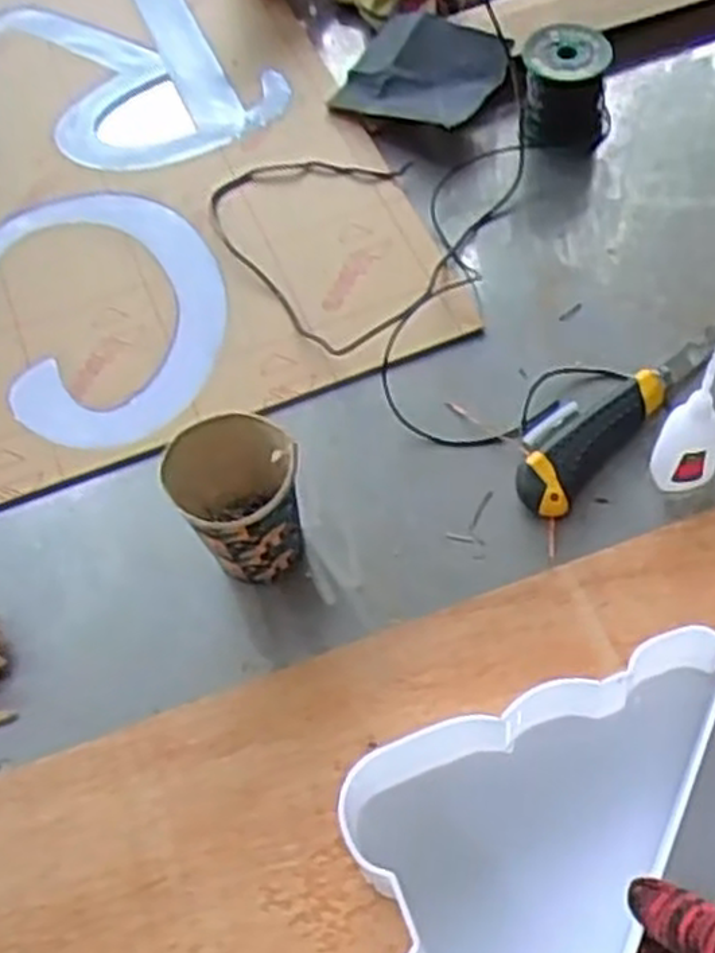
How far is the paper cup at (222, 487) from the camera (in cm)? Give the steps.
Endpoints: (240, 412), (241, 582)
True size ≈ 10.4 cm
Size in the image = √((241 - 240)² + (582 - 412)²) = 170 px
Focal length ≈ 990 px
Distance from the camera = focal length × true size / size in the image = 990 × 10.4 / 170 = 60.6 cm
